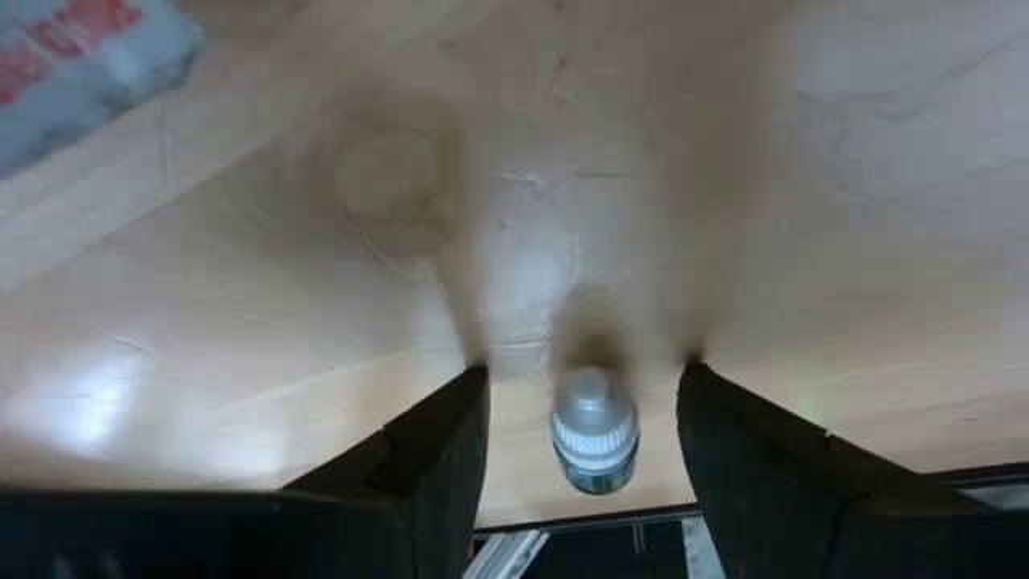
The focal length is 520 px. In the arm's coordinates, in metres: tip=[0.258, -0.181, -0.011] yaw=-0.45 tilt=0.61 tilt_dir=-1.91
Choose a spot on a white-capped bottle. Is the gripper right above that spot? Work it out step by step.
White-capped bottle: at (597, 435)
Spot straight below the gripper: (567, 386)
Gap right in the picture ≈ 0.005 m
Gap up in the picture ≈ 0.002 m
Picture right, in the arm's axes = (cos(yaw), sin(yaw)) = (cos(-0.45), sin(-0.45)) = (0.900, -0.435)
Picture up, in the arm's axes = (-sin(yaw), cos(yaw)) = (0.435, 0.900)
Move = gap right · picture right + gap up · picture up = 0.005 · (0.900, -0.435) + 0.002 · (0.435, 0.900) = (0.005, 0.000) m
Target = tip + move = (0.258, -0.181) + (0.005, 0.000) = (0.263, -0.181) m
Distance to move = √(0.005² + 0.000²) = 0.005 m
Lined up (within 0.02 m)? 0.005 < 0.02, so yes
